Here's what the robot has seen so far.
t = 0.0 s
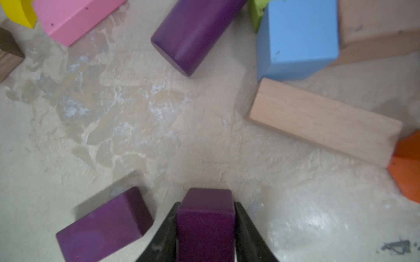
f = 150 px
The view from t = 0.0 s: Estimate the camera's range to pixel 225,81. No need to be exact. 0.10 m
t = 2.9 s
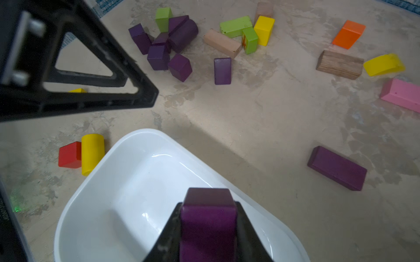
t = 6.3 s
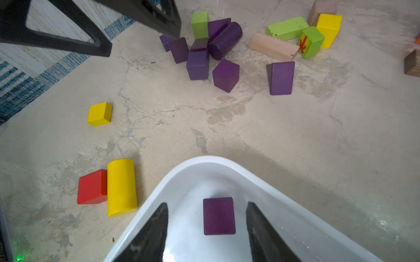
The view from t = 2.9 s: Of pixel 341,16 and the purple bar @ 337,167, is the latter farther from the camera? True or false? false
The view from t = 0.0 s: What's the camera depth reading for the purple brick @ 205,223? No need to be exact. 0.08 m
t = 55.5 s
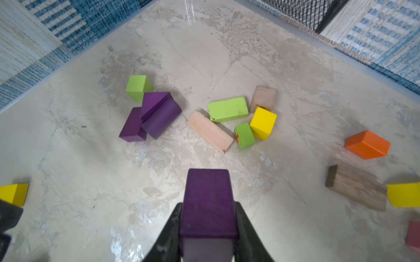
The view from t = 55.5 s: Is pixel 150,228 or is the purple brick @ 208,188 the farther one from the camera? pixel 150,228
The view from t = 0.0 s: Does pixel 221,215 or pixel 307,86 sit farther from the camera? pixel 307,86
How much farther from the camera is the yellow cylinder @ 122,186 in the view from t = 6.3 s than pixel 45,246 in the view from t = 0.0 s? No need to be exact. 0.05 m
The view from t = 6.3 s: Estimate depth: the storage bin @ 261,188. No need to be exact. 0.11 m
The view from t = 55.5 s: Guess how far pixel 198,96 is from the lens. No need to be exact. 0.26 m
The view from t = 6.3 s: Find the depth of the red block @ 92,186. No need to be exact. 0.17 m
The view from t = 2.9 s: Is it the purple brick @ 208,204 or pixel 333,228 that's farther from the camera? pixel 333,228
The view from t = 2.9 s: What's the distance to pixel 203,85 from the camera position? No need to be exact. 0.27 m
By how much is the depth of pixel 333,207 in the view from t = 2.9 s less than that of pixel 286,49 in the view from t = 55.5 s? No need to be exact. 0.09 m
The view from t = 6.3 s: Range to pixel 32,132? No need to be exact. 0.26 m
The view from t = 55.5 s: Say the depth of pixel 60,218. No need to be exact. 0.21 m
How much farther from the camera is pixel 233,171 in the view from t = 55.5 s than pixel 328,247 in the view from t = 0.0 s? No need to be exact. 0.12 m
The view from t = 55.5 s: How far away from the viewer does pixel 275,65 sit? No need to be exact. 0.27 m
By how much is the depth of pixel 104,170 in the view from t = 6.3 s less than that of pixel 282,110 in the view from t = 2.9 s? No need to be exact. 0.06 m
